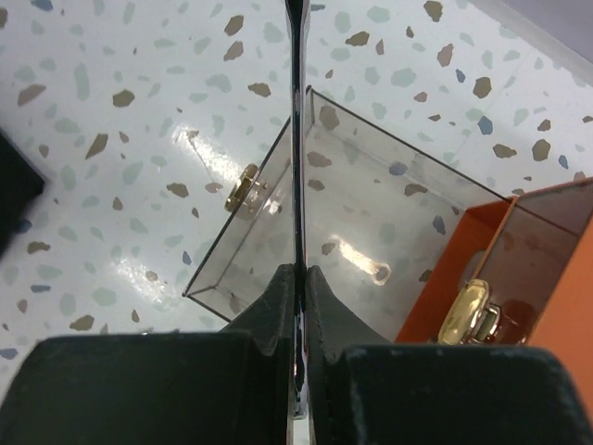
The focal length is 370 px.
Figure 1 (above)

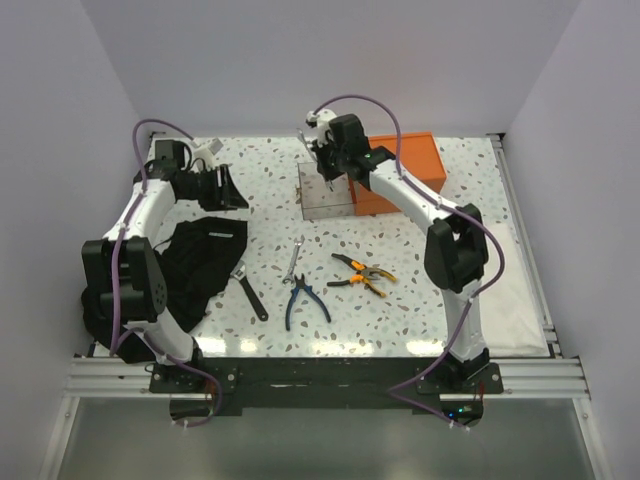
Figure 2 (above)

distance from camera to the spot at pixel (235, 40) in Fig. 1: 12.0 inches
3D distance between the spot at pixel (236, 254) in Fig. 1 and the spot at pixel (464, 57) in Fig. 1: 9.9 inches
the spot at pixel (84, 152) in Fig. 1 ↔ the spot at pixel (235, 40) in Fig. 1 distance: 6.2 inches
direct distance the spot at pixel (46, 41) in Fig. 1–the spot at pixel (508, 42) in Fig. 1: 15.4 inches
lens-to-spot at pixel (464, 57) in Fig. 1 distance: 11.9 inches
